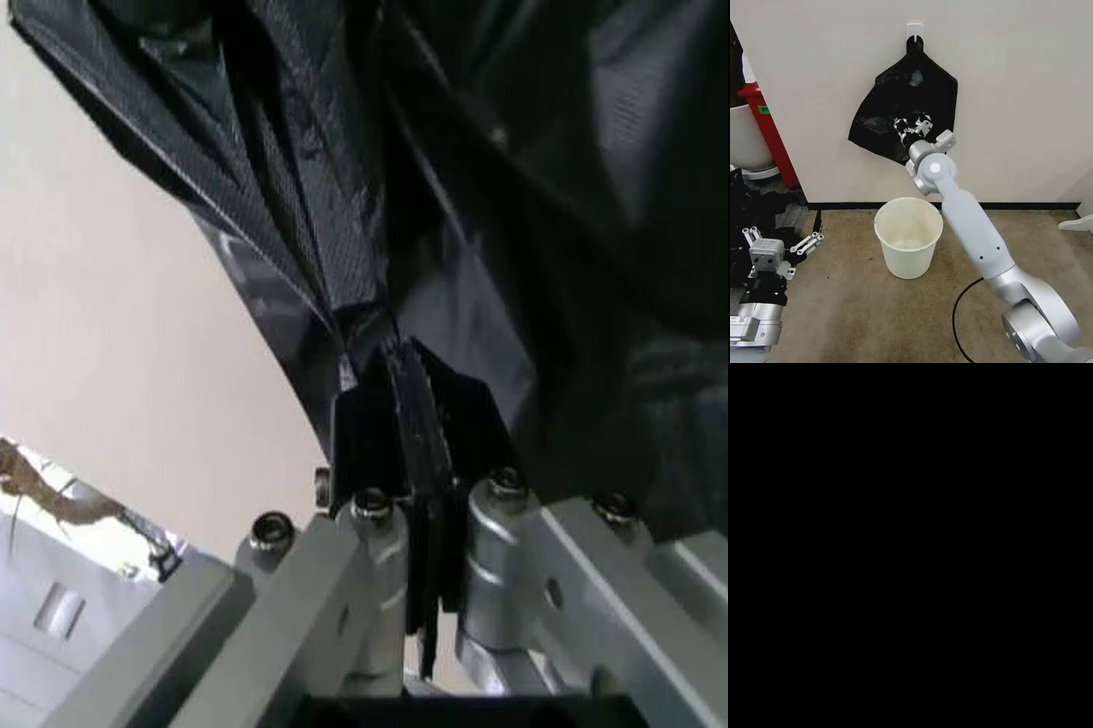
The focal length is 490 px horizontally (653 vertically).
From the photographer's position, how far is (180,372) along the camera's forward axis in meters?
0.404

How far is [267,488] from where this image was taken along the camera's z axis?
0.469 m

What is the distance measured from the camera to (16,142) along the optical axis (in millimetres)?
310

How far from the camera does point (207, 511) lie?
1.709ft

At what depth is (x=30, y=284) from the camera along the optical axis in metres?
0.383

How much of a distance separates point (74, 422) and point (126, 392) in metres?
0.092

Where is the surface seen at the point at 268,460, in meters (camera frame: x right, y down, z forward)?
(-0.086, 0.065, 0.444)

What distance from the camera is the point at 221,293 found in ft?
1.128

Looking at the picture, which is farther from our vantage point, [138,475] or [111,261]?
[138,475]

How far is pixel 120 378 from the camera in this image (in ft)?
1.400

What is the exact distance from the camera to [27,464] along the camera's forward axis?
94.7cm

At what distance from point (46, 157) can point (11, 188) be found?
4.6cm

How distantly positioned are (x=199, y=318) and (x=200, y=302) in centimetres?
1.3

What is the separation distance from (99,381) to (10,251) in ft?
0.357

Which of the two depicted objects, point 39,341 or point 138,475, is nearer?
point 39,341

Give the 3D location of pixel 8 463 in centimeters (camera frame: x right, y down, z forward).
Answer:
(-69.2, 14.5, 91.8)

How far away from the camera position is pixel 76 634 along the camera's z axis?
95.0cm

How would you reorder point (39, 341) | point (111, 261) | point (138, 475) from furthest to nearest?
point (138, 475) → point (39, 341) → point (111, 261)

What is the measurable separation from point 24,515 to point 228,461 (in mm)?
812

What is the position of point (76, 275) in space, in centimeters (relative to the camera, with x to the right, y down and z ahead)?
(-22.0, -5.1, 36.5)

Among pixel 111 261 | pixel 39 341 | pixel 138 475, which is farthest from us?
pixel 138 475

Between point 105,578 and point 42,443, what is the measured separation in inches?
23.95
